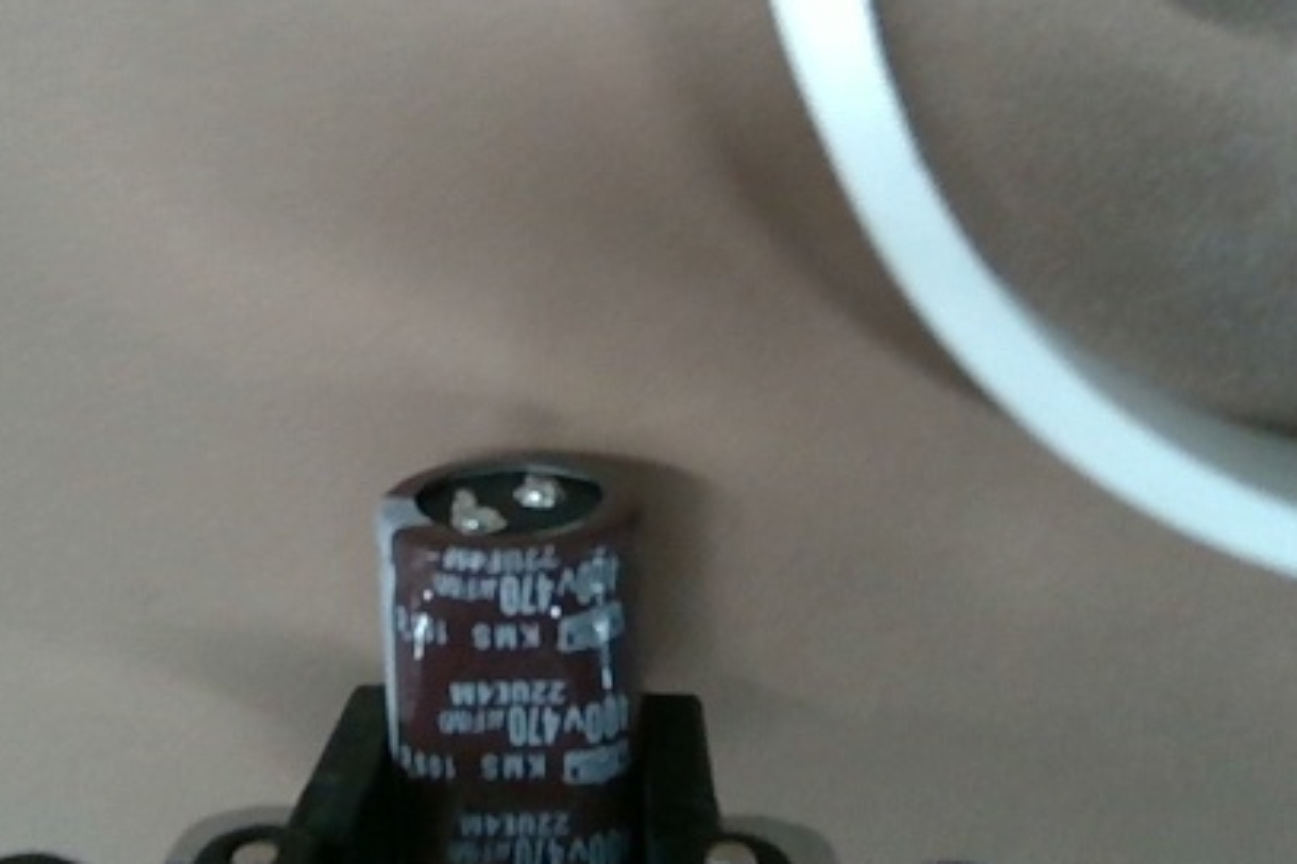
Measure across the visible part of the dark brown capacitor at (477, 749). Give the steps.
Physical size: about 2.8 cm
Endpoints: (390, 751), (636, 747)
Size in pixels = sqrt((636 - 390)^2 + (751 - 747)^2) = 246 px
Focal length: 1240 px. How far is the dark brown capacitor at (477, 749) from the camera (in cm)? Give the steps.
Depth = focal length * physical size / size in pixels = 1240 * 2.8 / 246 = 14.1 cm
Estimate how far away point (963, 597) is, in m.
0.156
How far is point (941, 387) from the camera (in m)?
0.148
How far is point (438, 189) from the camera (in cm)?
14.7
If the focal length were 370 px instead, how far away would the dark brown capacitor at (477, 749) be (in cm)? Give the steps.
Depth = focal length * physical size / size in pixels = 370 * 2.8 / 246 = 4.2 cm
